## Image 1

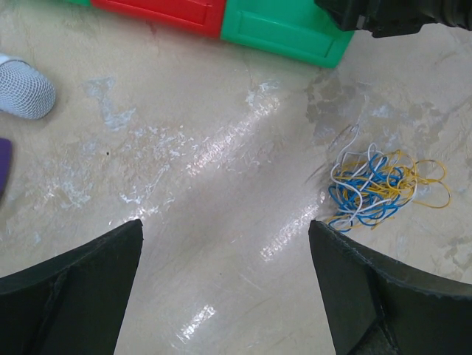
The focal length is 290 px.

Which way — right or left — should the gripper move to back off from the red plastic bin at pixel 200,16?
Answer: Right.
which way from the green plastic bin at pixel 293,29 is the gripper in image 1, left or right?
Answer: Left.
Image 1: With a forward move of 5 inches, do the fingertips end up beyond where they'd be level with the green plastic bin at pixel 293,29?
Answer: No.
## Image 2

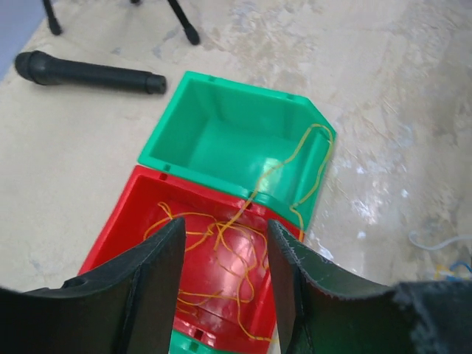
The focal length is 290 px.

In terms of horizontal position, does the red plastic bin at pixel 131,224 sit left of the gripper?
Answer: Yes.
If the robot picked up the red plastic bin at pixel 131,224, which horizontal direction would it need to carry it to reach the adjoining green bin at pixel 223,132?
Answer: Right.
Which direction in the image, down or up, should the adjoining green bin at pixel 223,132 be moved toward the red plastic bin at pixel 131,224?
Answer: Down.
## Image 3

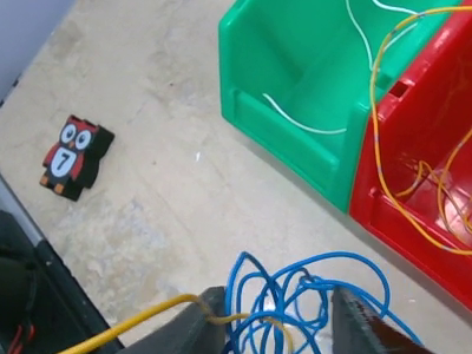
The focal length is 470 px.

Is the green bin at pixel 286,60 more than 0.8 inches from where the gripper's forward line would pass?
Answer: Yes.
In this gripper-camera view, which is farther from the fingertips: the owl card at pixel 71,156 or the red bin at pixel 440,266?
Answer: The owl card.
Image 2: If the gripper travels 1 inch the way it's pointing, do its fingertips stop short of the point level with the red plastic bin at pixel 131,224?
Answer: Yes.
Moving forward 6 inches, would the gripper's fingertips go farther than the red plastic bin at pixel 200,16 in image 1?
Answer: No.
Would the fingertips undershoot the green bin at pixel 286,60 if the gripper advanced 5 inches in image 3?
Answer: Yes.
